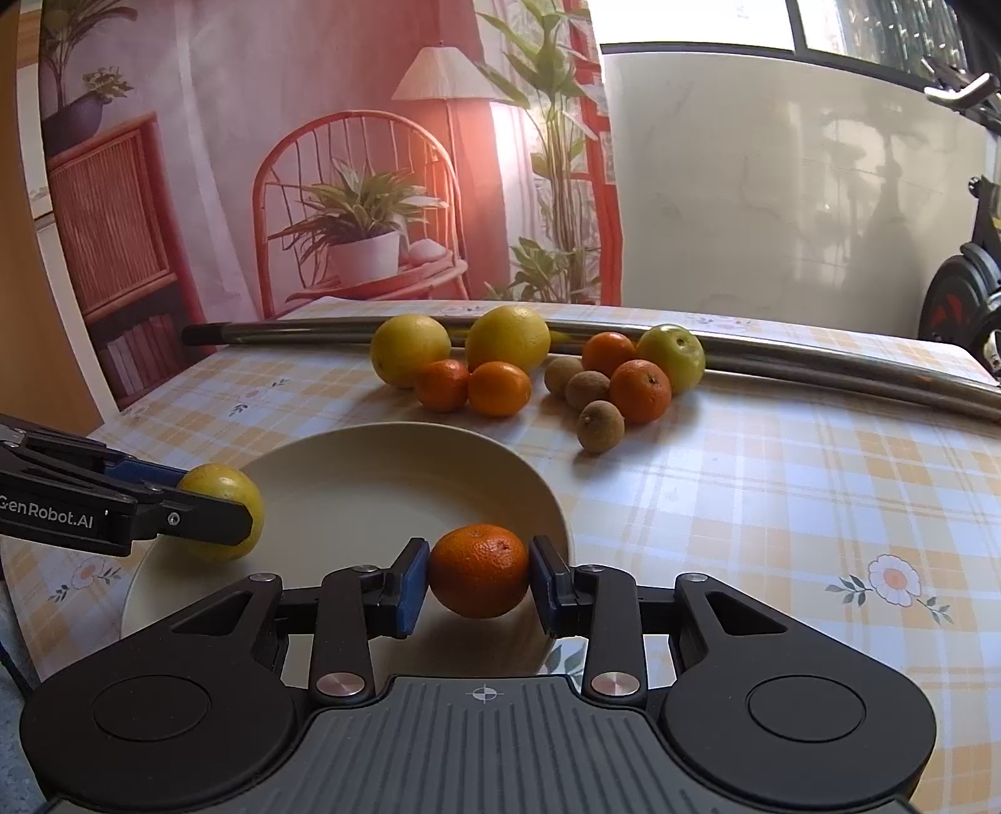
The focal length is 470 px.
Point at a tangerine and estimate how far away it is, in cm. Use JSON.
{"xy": [477, 566], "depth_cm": 12.6}
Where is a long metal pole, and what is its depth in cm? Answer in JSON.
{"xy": [846, 371], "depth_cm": 25.3}
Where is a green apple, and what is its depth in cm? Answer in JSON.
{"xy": [672, 349], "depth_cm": 27.0}
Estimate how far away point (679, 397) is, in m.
0.291
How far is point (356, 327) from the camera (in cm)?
44.2
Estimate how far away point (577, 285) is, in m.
1.118
